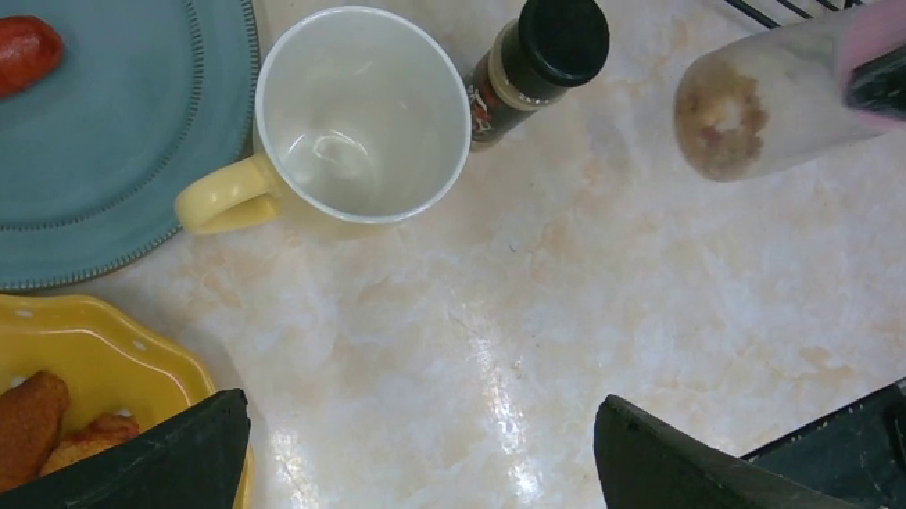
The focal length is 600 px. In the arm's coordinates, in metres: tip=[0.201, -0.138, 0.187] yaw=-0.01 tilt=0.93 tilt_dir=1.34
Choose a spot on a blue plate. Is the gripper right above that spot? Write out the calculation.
Blue plate: pixel (6, 194)
Spot straight below the gripper: (322, 379)
Offset right in the picture ~ -0.146 m
Offset up in the picture ~ 0.086 m
Picture right, in the arm's axes = (cos(yaw), sin(yaw)) = (cos(-0.01), sin(-0.01)) = (1.000, -0.010)
Picture up, in the arm's axes = (-sin(yaw), cos(yaw)) = (0.010, 1.000)
Move = offset right * picture right + offset up * picture up = -0.146 * (1.000, -0.010) + 0.086 * (0.010, 1.000) = (-0.145, 0.087) m
Goal = tip + move = (0.201, -0.138) + (-0.145, 0.087) = (0.056, -0.051) m
Length of the move = sqrt((-0.145)**2 + 0.087**2) = 0.169 m
Lined up (within 0.02 m)? 0.169 >= 0.02, so no
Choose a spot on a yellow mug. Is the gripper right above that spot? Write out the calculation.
Yellow mug: pixel (362, 110)
Spot straight below the gripper: (322, 379)
Offset right in the picture ~ 0.012 m
Offset up in the picture ~ 0.129 m
Picture right, in the arm's axes = (cos(yaw), sin(yaw)) = (cos(-0.01), sin(-0.01)) = (1.000, -0.010)
Picture up, in the arm's axes = (-sin(yaw), cos(yaw)) = (0.010, 1.000)
Move = offset right * picture right + offset up * picture up = 0.012 * (1.000, -0.010) + 0.129 * (0.010, 1.000) = (0.013, 0.129) m
Goal = tip + move = (0.201, -0.138) + (0.013, 0.129) = (0.214, -0.009) m
Length of the move = sqrt(0.013**2 + 0.129**2) = 0.130 m
Lined up (within 0.02 m)? 0.130 >= 0.02, so no
